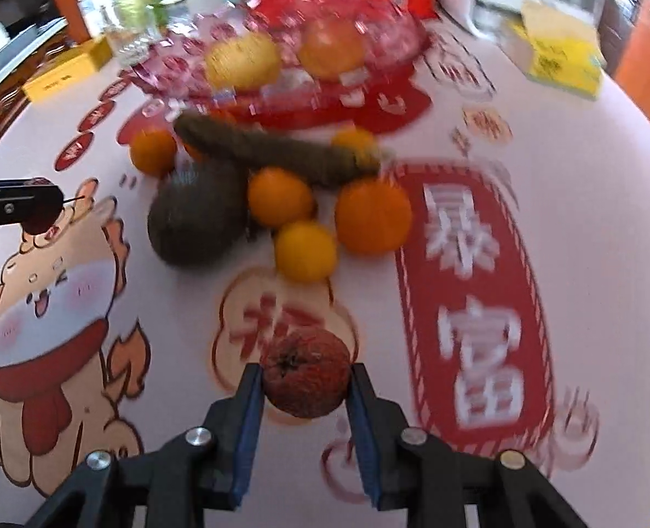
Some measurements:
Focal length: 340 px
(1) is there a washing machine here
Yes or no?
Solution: no
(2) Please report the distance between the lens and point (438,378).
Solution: 164 mm from the camera.
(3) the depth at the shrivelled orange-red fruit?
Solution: Close to 102 mm.
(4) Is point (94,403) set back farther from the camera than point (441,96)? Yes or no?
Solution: no
